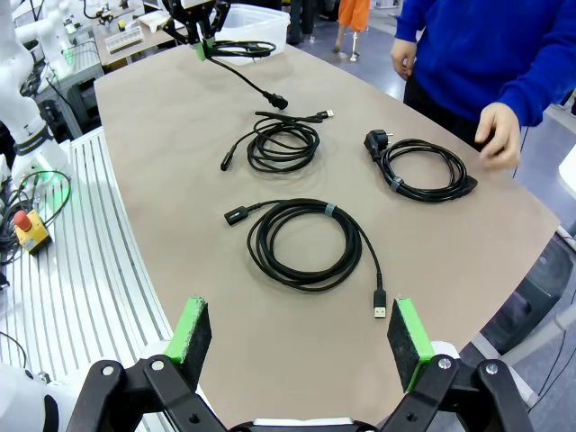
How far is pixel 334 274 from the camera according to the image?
39.1cm

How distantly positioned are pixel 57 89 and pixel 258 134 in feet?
5.518

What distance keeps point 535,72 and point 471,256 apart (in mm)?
412

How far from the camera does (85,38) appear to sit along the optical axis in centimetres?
233.6

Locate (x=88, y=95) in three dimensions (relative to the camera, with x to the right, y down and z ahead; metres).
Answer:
(-1.832, -1.155, 2.425)

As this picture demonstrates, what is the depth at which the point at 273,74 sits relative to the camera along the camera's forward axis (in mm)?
776

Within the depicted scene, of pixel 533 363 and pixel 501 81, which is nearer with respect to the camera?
pixel 501 81

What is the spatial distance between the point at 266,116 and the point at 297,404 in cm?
50.5

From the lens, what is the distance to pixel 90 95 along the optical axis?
245.1 centimetres

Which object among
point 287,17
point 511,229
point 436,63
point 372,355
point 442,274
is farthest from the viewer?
point 287,17

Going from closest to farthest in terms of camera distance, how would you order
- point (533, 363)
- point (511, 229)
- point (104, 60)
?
1. point (511, 229)
2. point (533, 363)
3. point (104, 60)

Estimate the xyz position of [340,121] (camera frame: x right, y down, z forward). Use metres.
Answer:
(0.099, -0.199, 0.617)

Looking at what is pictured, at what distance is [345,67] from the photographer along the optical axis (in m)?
2.798

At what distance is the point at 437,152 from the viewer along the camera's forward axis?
531mm

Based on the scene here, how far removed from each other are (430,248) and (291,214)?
20.0 centimetres

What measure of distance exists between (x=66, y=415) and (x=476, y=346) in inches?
51.54

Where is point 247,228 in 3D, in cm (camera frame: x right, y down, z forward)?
(-5.9, 0.7, 45.6)

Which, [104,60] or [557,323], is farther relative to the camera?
[104,60]

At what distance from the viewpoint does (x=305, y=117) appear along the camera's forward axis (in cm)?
63.3

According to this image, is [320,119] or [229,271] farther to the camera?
[320,119]

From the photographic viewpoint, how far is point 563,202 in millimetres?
1607

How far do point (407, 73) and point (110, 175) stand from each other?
850mm

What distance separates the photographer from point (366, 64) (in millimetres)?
2825
